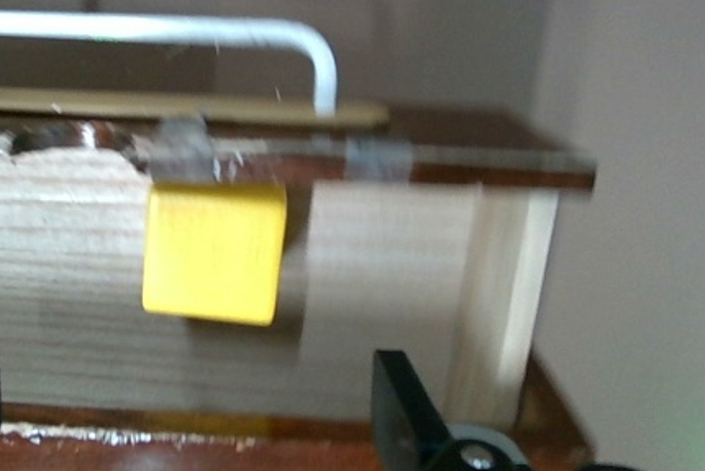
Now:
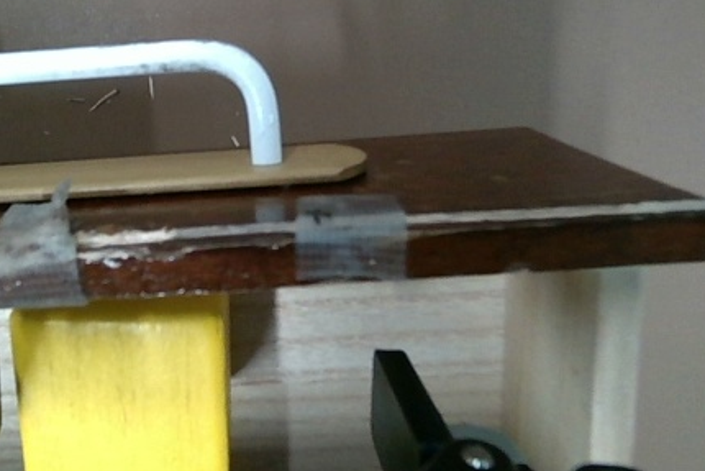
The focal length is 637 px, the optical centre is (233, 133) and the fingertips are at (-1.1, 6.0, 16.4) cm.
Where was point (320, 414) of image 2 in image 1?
[330, 295]
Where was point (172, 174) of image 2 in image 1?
[264, 112]
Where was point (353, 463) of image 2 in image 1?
[347, 333]
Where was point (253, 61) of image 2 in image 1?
[325, 45]
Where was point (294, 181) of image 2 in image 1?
[343, 125]
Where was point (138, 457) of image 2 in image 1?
[219, 289]
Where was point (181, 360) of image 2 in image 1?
[256, 229]
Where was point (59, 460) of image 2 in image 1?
[167, 286]
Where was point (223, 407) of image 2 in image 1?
[278, 264]
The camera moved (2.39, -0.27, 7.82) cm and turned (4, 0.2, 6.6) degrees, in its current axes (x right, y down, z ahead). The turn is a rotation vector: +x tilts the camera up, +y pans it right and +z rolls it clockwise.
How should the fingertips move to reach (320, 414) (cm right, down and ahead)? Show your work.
In image 1: (330, 295)
Lens distortion: small
With the camera's turn undone = (330, 295) rotated by (-4, -0.2, -6.6) degrees = (351, 331)
Shift in y = 331 - 414 = -83 px
Pixels from centre = 331 - 133 = 198 px
Depth = (focal length * move down - pixels from centre * move ahead) / shift = (637 * (-0.27) - 198 * 7.82) / (-83) = (-171.99 - 1548.36) / (-83) = -1720.35 / (-83) = 20.7 cm
Right of the camera = (x - centre x) * depth / focal length = (320 - 233) * 20.7 / 637 = 2.8 cm
Down from the camera = (y - centre y) * depth / focal length = (414 - 133) * 20.7 / 637 = 9.1 cm
From the fingertips = (right, down, depth) - fingertips = (2.8, 9.1, 20.7) - (-1.1, 6.0, 16.4) = (3.9, 3.1, 4.3) cm
Would closing now pinch that exact spot? no
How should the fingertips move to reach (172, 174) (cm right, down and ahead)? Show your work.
In image 1: (264, 112)
Lens distortion: small
With the camera's turn undone = (264, 112) rotated by (-4, -0.2, -6.6) degrees = (262, 153)
Shift in x = 262 - 172 = 90 px
Pixels from centre = 262 - 233 = 29 px
Depth = (focal length * move right - pixels from centre * move ahead) / shift = (637 * 2.39 - 29 * 7.82) / 90 = (1522.43 - 226.78) / 90 = 1295.65 / 90 = 14.4 cm
Right of the camera = (x - centre x) * depth / focal length = (172 - 233) * 14.4 / 637 = -1.4 cm
Down from the camera = (y - centre y) * depth / focal length = (174 - 133) * 14.4 / 637 = 0.9 cm
From the fingertips = (right, down, depth) - fingertips = (-1.4, 0.9, 14.4) - (-1.1, 6.0, 16.4) = (-0.3, -5.1, -2.0) cm
Would closing now pinch that exact spot? no
